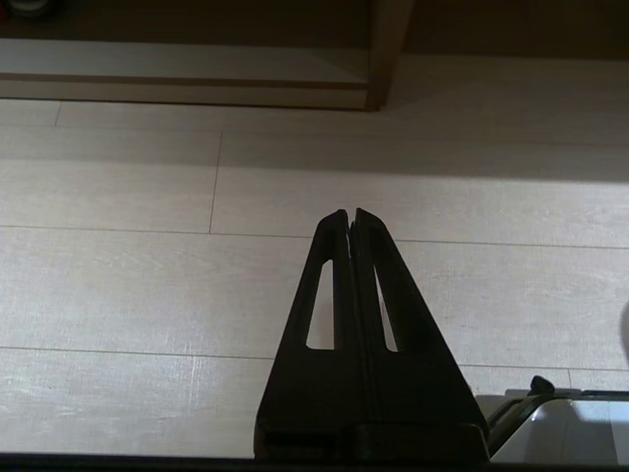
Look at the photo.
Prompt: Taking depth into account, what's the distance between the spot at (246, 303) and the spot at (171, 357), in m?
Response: roughly 0.138 m

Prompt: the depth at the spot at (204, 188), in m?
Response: roughly 0.742 m

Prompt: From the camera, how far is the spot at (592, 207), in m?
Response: roughly 0.733 m

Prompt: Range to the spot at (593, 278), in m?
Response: roughly 0.692 m

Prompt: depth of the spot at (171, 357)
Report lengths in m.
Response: roughly 0.650 m

